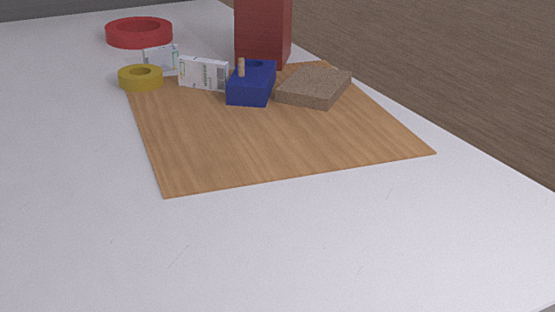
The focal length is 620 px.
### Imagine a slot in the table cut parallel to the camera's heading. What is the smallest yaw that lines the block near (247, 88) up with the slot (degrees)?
7°.

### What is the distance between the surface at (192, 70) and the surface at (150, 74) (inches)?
2.4 inches.

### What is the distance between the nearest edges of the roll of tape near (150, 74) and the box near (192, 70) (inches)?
0.9 inches.

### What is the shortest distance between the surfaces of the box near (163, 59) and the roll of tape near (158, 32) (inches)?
4.0 inches.

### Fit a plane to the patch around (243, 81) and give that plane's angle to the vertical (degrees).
89°.

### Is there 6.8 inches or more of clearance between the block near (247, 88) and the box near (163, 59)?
No.

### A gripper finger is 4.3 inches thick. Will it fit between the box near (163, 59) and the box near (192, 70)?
No.

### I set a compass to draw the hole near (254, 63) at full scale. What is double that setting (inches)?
1.1 inches.

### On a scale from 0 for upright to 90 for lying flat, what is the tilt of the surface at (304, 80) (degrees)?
90°.

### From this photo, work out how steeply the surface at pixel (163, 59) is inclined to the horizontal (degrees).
90°.

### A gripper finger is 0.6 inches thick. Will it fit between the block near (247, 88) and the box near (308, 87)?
No.

